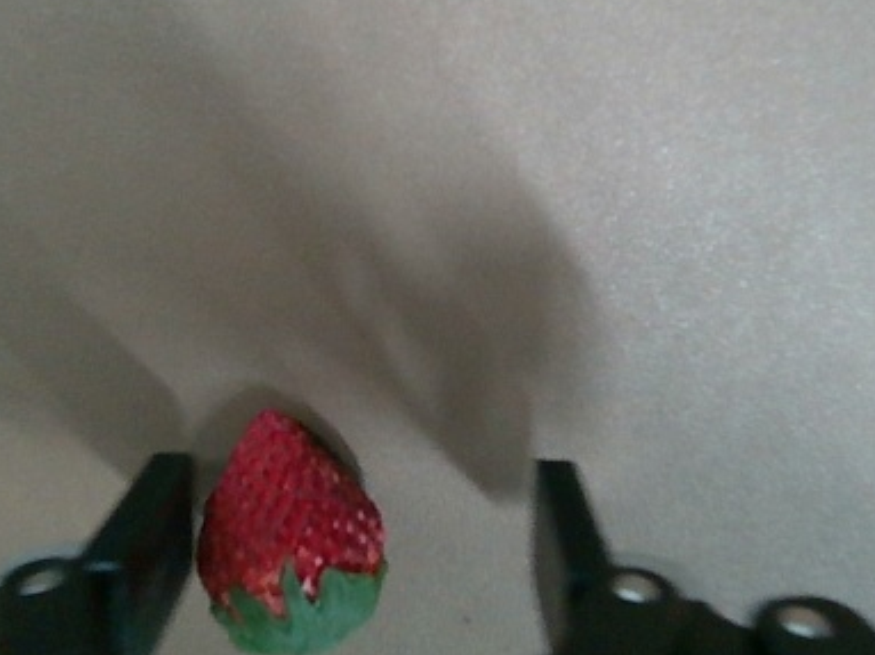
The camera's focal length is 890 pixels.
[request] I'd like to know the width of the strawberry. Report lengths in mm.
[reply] 33
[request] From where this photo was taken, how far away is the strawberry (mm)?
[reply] 139
